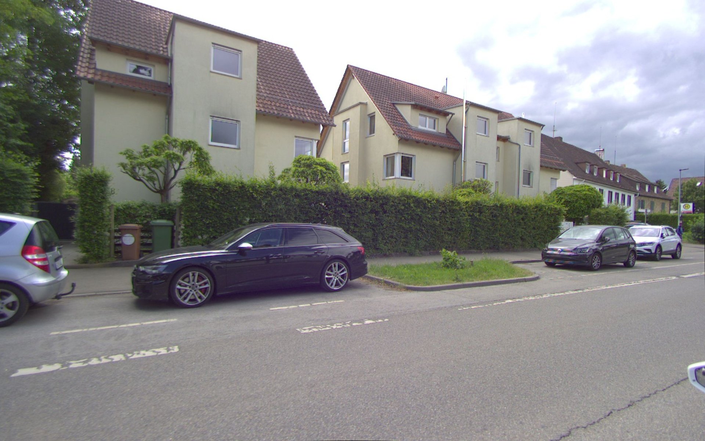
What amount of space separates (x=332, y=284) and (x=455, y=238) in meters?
9.73

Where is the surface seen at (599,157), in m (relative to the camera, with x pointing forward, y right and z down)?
(52.79, 35.59, -9.14)

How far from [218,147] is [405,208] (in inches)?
309

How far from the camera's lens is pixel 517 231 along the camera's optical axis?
18613 millimetres

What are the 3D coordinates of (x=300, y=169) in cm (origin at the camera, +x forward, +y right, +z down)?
(1326, -200, -189)

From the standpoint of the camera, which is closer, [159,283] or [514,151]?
[159,283]

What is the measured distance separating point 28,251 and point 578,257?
14508 mm

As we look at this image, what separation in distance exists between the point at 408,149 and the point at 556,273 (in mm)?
12105

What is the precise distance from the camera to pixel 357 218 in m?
13.4

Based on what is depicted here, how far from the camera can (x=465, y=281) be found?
881cm

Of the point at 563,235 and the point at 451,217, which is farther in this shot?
the point at 451,217

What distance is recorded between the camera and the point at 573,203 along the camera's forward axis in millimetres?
23935

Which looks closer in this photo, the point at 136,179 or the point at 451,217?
the point at 136,179

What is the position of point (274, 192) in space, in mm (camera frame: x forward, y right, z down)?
(11721, -2603, -965)

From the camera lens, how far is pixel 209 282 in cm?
667

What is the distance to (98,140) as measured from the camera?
1317 centimetres

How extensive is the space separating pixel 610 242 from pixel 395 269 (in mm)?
9264

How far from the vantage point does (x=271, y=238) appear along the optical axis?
309 inches

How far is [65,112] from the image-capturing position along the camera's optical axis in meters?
20.7

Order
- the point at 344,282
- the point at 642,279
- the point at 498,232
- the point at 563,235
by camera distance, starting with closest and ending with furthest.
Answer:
the point at 344,282, the point at 642,279, the point at 563,235, the point at 498,232

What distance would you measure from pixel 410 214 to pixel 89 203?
1064 centimetres

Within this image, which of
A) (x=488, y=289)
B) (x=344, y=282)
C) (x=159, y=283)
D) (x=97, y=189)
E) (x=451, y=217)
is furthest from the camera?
(x=451, y=217)

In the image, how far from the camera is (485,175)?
2343 cm
